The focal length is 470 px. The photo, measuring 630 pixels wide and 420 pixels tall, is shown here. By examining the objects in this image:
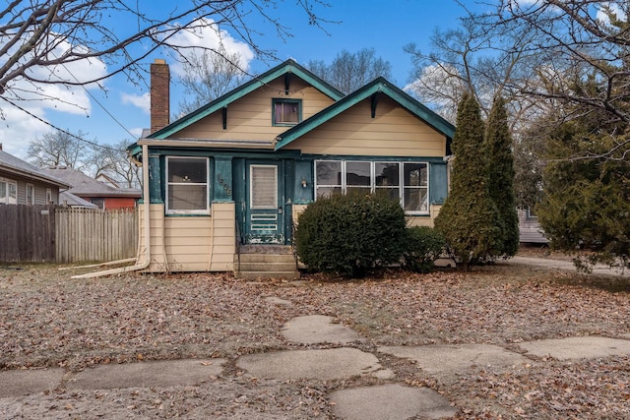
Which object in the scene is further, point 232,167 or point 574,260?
point 232,167

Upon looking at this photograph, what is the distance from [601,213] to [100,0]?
7895 mm

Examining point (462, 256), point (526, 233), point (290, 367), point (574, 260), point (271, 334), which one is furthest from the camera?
point (526, 233)

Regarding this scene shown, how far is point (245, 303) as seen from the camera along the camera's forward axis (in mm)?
7359

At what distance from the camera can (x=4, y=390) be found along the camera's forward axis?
372 cm

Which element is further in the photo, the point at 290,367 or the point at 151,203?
the point at 151,203

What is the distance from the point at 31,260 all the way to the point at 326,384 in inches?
541

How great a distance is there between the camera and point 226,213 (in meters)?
11.2

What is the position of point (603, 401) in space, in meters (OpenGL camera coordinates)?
(2.15, -1.43, -3.46)

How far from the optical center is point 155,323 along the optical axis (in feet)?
19.4

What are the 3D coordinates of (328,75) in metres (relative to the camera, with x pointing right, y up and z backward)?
(0.89, 9.07, -31.30)

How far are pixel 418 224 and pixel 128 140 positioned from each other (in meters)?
42.2

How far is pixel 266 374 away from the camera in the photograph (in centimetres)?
409

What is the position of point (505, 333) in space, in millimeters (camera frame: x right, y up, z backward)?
(2235, -1455, -5461)

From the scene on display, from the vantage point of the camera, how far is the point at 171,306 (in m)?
7.04

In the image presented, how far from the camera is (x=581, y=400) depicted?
3461 millimetres

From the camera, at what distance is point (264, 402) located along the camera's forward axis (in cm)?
343

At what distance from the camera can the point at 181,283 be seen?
955cm

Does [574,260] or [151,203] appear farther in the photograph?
[151,203]

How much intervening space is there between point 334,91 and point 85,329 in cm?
930

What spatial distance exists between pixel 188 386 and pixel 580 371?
3.40m

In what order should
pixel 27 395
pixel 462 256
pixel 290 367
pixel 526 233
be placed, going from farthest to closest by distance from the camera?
pixel 526 233 > pixel 462 256 > pixel 290 367 > pixel 27 395

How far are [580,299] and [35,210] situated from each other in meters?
14.8
